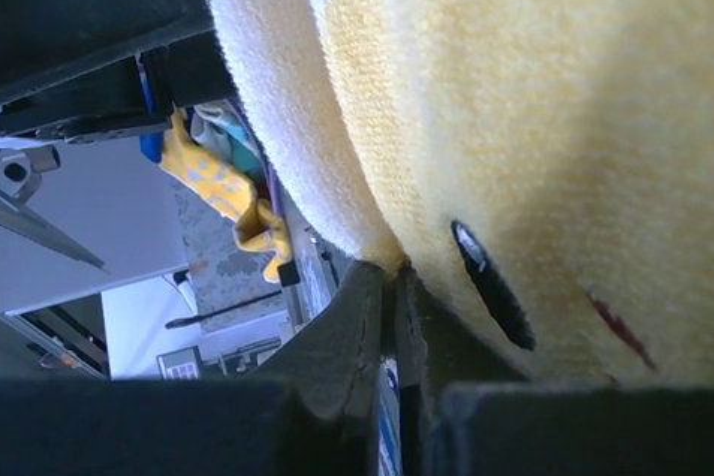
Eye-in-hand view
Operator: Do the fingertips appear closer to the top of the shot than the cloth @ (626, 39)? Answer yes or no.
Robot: no
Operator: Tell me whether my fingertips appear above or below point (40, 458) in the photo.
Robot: above
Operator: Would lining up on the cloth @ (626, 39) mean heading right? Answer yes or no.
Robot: yes
